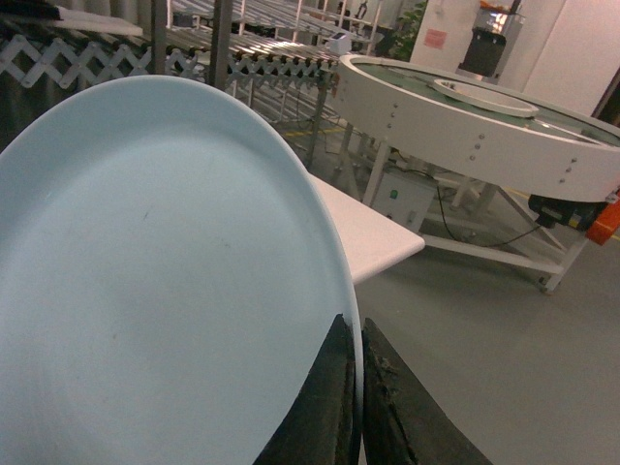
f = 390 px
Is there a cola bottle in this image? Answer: No.
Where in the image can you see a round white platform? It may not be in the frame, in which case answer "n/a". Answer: (484, 126)
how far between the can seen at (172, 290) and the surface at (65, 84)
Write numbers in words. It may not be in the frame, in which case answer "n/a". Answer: n/a
